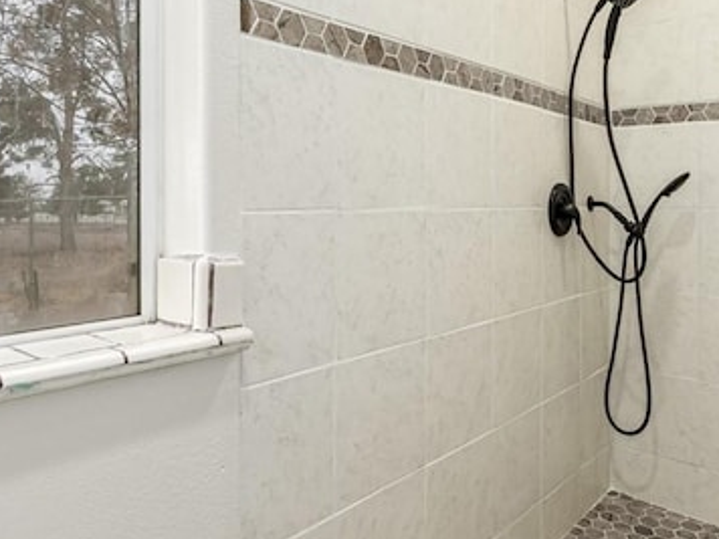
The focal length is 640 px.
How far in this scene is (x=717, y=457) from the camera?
6.37ft

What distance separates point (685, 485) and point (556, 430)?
52 centimetres

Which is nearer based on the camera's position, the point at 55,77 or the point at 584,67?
the point at 55,77

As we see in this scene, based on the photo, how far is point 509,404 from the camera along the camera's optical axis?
1.63 meters

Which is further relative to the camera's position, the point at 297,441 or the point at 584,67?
the point at 584,67

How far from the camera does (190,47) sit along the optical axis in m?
0.92

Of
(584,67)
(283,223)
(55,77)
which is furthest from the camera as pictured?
(584,67)

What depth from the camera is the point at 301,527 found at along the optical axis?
113 centimetres

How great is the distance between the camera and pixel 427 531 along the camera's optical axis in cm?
141

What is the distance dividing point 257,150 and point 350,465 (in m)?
0.60

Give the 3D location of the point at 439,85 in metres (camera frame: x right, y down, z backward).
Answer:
(0.17, -0.40, -1.34)

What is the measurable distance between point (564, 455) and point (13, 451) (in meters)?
1.52

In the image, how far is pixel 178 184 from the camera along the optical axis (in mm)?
961

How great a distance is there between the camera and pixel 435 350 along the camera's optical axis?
54.6 inches

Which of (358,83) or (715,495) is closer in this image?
(358,83)

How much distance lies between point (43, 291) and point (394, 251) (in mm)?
632

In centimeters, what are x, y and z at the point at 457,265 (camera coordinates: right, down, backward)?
(22, -1, -143)

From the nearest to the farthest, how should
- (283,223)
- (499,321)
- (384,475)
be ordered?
(283,223) < (384,475) < (499,321)

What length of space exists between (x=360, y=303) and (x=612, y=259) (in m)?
1.20

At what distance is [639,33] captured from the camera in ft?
6.40

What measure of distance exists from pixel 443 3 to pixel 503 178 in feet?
1.48

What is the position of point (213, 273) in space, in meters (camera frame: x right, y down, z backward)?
(-0.21, 0.00, -0.92)

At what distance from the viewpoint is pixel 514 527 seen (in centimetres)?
168
